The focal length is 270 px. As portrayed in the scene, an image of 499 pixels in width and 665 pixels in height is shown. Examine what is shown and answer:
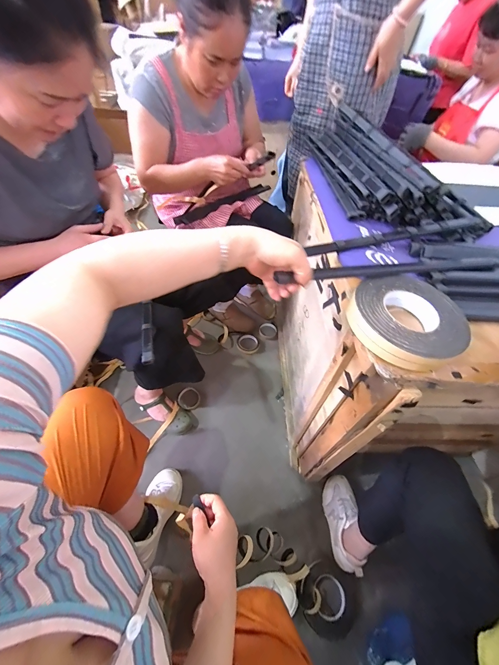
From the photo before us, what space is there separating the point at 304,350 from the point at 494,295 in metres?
0.46

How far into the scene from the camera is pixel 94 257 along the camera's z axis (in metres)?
0.28

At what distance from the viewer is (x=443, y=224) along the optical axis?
0.56 meters

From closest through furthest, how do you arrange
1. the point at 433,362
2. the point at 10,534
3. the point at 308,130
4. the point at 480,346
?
the point at 10,534 → the point at 433,362 → the point at 480,346 → the point at 308,130

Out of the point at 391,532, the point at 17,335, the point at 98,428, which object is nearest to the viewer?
the point at 17,335

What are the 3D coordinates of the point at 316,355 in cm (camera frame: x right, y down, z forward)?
(17.4, 6.0, 69.2)

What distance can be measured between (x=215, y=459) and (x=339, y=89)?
4.044 ft

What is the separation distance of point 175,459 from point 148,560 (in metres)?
0.26

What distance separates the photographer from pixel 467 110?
1.12 meters

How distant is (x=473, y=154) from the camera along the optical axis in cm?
108.9

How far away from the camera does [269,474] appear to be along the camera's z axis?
2.762 feet

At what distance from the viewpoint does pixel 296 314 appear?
2.958ft

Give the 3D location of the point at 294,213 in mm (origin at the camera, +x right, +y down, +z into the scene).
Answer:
(164, -430, 962)

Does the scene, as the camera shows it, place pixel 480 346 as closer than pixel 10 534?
No

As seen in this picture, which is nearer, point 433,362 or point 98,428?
point 433,362

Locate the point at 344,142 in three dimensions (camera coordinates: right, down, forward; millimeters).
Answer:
(263, -524, 731)

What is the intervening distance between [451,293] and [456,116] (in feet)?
4.20

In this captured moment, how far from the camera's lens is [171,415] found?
88.9 cm

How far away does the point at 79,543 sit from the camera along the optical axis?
0.722 ft

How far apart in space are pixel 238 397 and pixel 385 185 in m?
0.78

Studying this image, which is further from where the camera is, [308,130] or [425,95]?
[425,95]

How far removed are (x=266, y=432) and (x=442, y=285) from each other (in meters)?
0.69

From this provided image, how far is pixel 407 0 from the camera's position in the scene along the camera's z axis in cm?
66.6
